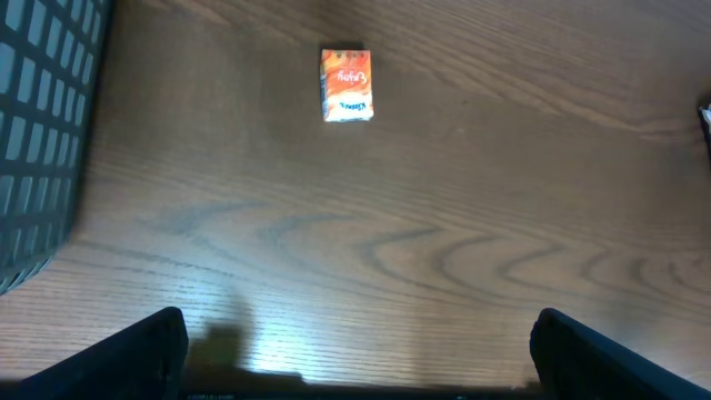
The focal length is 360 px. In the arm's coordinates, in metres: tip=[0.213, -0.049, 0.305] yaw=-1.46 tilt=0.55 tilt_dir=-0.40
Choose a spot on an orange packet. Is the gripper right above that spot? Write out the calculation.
Orange packet: at (347, 89)
Where the gripper would land: (273, 233)
Error right in the picture ≈ 0.072 m
Error up in the picture ≈ 0.157 m
Picture right, in the arm's axes = (cos(yaw), sin(yaw)) = (cos(-1.46), sin(-1.46)) = (0.111, -0.994)
Picture up, in the arm's axes = (-sin(yaw), cos(yaw)) = (0.994, 0.111)
Move = error right * picture right + error up * picture up = 0.072 * (0.111, -0.994) + 0.157 * (0.994, 0.111) = (0.164, -0.054) m
New position = tip + move = (0.213, -0.049) + (0.164, -0.054) = (0.377, -0.103) m
Length of the move = sqrt(0.164^2 + (-0.054)^2) = 0.173 m
Lined up (within 0.02 m)? 0.173 >= 0.02, so no
